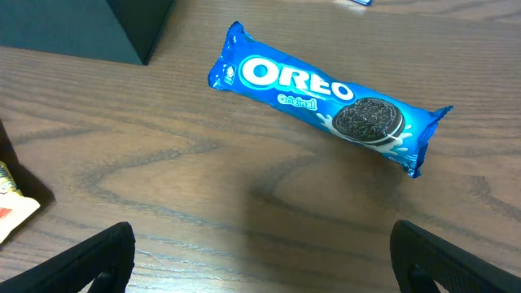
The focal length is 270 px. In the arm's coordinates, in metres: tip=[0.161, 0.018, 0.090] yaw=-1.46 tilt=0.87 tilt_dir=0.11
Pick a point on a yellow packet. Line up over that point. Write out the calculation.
Yellow packet: pixel (19, 206)
Going straight down, the gripper lands at: (258, 255)
Error right in the picture ~ -0.171 m
Error up in the picture ~ 0.030 m
Picture right, in the arm's axes = (cos(yaw), sin(yaw)) = (cos(-1.46), sin(-1.46)) = (0.111, -0.994)
Picture up, in the arm's axes = (-sin(yaw), cos(yaw)) = (0.994, 0.111)
Move = error right * picture right + error up * picture up = -0.171 * (0.111, -0.994) + 0.030 * (0.994, 0.111) = (0.011, 0.173) m
Target = tip + move = (0.161, 0.018) + (0.011, 0.173) = (0.172, 0.191) m
Distance to move = sqrt(0.011**2 + 0.173**2) = 0.173 m
Lined up before moving (within 0.02 m)? 0.173 >= 0.02, so no
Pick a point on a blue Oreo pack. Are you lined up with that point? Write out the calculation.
Blue Oreo pack: pixel (375, 121)
Going straight down, the gripper lands at: (258, 255)
Error right in the picture ~ 0.082 m
Error up in the picture ~ 0.085 m
Picture right, in the arm's axes = (cos(yaw), sin(yaw)) = (cos(-1.46), sin(-1.46)) = (0.111, -0.994)
Picture up, in the arm's axes = (-sin(yaw), cos(yaw)) = (0.994, 0.111)
Move = error right * picture right + error up * picture up = 0.082 * (0.111, -0.994) + 0.085 * (0.994, 0.111) = (0.094, -0.072) m
Target = tip + move = (0.161, 0.018) + (0.094, -0.072) = (0.255, -0.054) m
Distance to move = sqrt(0.094**2 + (-0.072)**2) = 0.118 m
Lined up (within 0.02 m)? 0.118 >= 0.02, so no
